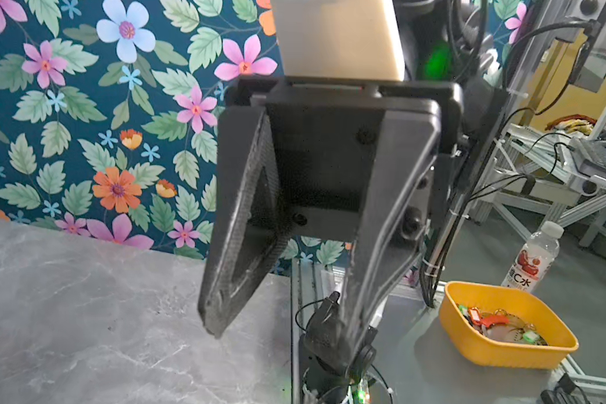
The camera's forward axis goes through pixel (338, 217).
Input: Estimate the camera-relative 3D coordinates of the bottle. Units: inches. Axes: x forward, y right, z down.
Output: (33.6, 18.8, 2.7)
